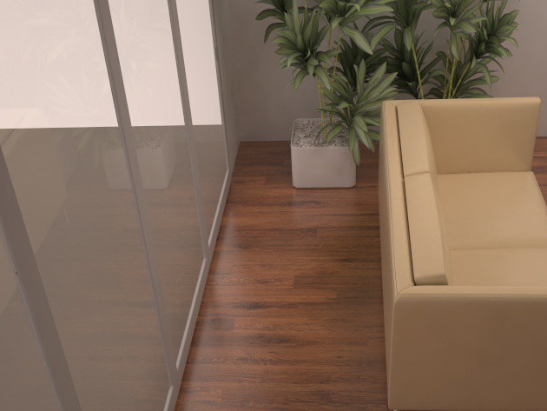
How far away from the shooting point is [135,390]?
2916 millimetres

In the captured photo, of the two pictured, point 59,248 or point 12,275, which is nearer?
point 12,275

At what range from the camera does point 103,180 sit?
2600 millimetres

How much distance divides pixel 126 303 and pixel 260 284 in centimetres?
159

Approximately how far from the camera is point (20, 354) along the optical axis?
190 centimetres

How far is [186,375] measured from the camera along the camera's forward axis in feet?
12.3

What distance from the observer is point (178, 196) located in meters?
3.72

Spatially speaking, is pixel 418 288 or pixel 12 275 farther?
pixel 418 288

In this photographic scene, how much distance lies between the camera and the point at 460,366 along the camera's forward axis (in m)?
3.08

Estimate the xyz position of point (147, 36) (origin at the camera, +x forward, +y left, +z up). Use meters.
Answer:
(3.21, 0.51, 0.68)

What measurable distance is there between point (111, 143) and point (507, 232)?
2.15 m

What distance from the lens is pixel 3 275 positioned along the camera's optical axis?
182 cm

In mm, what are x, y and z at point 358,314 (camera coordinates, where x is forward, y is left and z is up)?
(4067, -452, -580)

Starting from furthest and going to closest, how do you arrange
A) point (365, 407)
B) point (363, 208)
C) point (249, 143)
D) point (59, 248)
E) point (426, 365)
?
1. point (249, 143)
2. point (363, 208)
3. point (365, 407)
4. point (426, 365)
5. point (59, 248)

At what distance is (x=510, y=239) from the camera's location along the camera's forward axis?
3.86m

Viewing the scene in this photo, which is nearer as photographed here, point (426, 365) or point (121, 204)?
point (121, 204)

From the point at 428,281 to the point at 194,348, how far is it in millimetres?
1439

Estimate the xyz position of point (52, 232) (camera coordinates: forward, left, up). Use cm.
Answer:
(214, 62, -8)

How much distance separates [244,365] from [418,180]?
1.24 metres

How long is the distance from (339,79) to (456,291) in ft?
7.55

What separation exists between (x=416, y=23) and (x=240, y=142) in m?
1.64

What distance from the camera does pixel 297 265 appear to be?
447cm

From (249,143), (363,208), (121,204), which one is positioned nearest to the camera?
(121,204)
